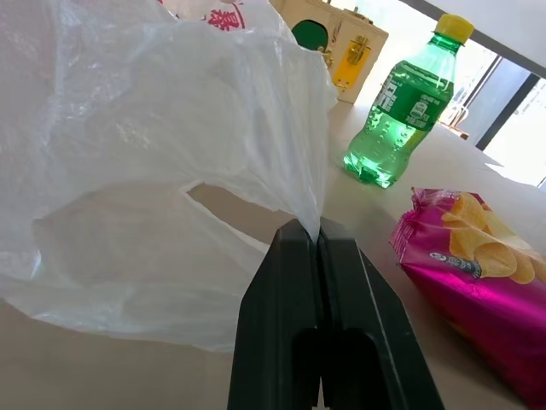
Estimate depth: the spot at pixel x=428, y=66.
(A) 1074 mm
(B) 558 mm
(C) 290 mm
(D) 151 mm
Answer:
(C)
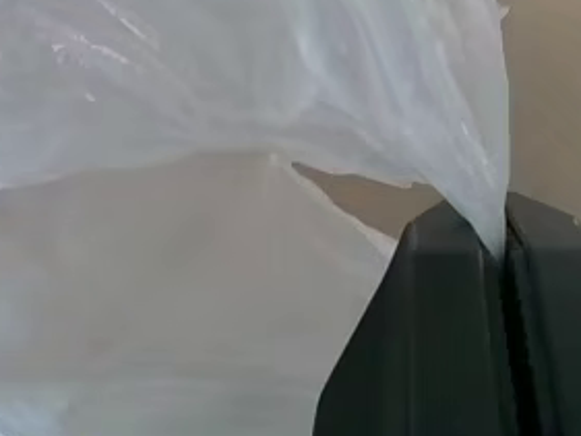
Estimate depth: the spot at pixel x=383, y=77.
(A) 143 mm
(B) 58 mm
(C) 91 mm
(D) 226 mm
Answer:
(C)
